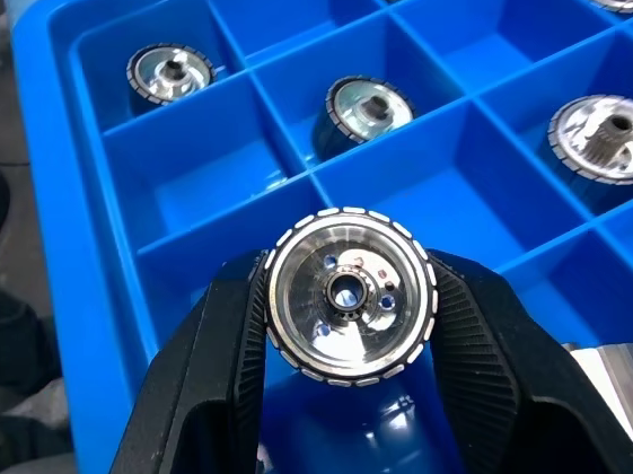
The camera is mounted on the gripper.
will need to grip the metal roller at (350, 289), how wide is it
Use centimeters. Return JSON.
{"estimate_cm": 3.4}
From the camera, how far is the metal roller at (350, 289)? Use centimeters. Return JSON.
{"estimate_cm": 9.4}
